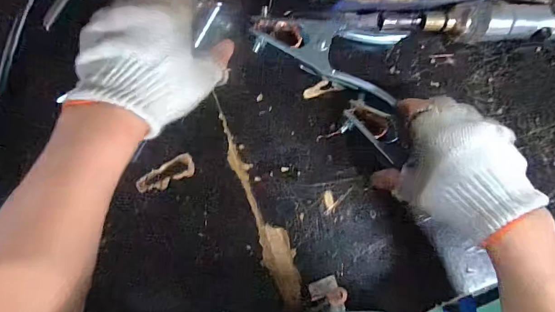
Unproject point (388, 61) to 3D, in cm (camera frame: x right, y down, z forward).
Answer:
(12.4, -10.6, 39.8)

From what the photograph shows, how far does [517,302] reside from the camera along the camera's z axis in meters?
0.301

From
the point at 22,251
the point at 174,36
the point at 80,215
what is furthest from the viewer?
the point at 174,36

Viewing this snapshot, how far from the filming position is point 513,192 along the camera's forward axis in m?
0.278

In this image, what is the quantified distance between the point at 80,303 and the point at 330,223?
23.6 centimetres

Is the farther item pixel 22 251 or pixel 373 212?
pixel 373 212

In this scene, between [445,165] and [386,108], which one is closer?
[445,165]

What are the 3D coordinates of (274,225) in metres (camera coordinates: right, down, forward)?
(-0.002, 0.072, 0.373)

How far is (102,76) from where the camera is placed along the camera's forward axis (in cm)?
25.5

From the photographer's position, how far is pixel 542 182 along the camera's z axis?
42.3cm

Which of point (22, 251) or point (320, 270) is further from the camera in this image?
point (320, 270)

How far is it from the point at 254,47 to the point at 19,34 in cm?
21.7

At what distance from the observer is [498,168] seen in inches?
11.47

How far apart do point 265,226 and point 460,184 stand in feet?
0.611

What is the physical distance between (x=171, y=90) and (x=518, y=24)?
1.203 feet

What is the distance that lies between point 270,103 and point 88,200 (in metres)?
0.197

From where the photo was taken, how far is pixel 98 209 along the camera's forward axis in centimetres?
25.2

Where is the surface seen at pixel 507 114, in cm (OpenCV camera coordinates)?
(26.9, -4.9, 41.8)

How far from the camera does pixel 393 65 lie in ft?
1.305

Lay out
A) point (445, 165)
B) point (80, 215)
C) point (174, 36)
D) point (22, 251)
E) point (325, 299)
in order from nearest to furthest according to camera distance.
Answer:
point (22, 251) → point (80, 215) → point (174, 36) → point (445, 165) → point (325, 299)

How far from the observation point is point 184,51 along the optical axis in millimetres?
280

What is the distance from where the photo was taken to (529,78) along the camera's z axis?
1.363ft

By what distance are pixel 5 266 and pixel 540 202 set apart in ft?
1.207
